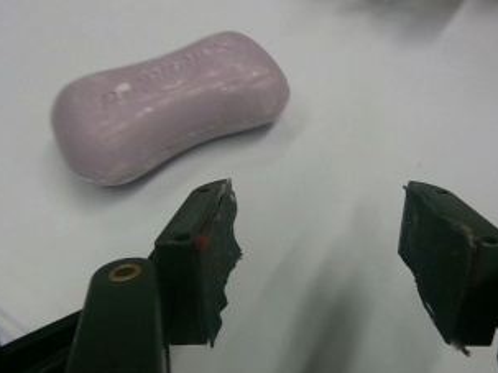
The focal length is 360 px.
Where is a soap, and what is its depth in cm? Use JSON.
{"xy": [171, 105], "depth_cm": 13.3}
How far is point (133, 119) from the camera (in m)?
0.127
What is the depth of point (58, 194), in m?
0.145
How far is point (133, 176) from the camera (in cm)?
13.4
